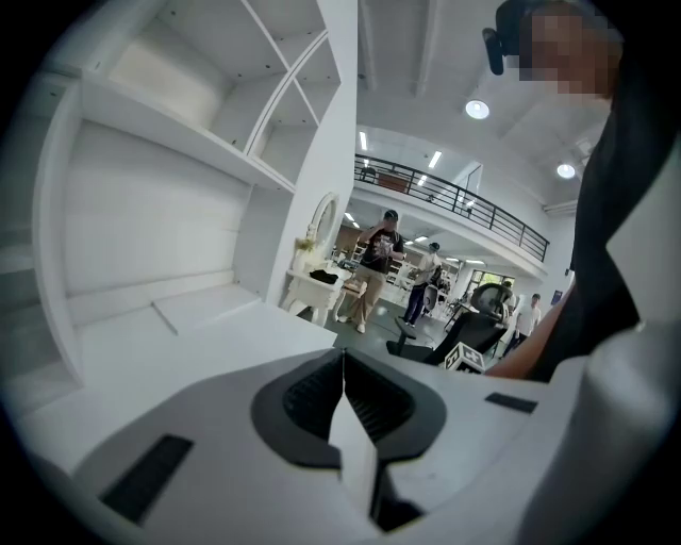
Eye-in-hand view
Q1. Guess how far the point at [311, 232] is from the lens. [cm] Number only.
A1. 143.3

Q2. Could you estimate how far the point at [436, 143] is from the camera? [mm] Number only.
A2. 3503

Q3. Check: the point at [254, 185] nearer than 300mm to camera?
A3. nope

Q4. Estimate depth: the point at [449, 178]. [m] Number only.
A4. 4.373

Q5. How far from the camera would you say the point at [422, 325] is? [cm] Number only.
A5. 360.8

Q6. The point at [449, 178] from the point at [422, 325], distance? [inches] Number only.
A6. 192.2

